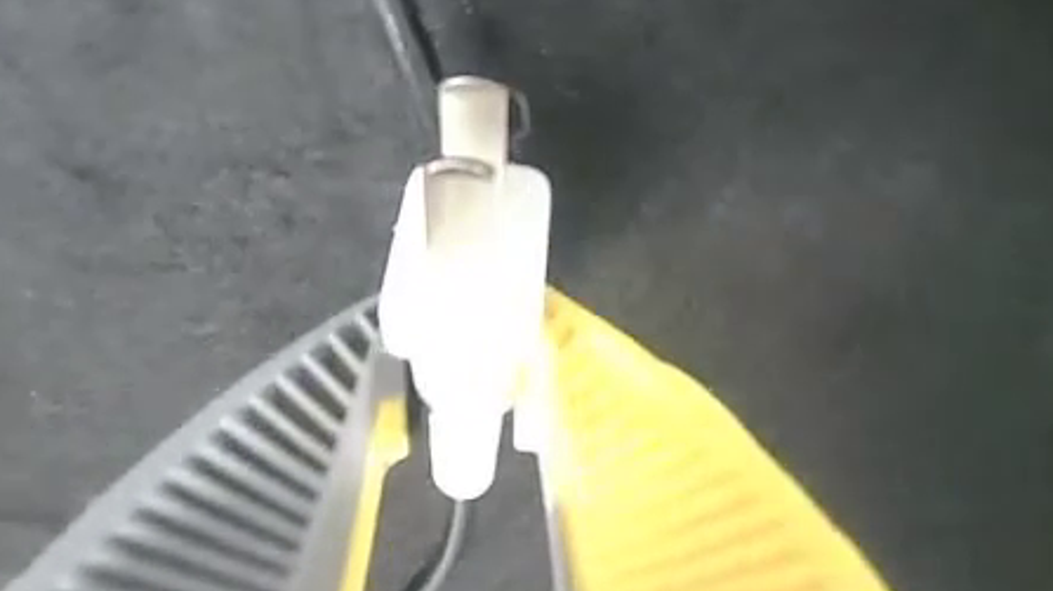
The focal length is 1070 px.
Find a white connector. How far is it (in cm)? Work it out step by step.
Position in the image: (465, 276)
Endpoints: (385, 284), (543, 292)
Apparent size = sqrt((543 - 385)^2 + (292 - 284)^2) = 158 px
True size: about 1.7 cm
Distance = focal length * true size / apparent size = 1070 * 1.7 / 158 = 11.5 cm
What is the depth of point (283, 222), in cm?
13.6
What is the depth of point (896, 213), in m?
0.135
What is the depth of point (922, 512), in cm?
16.4
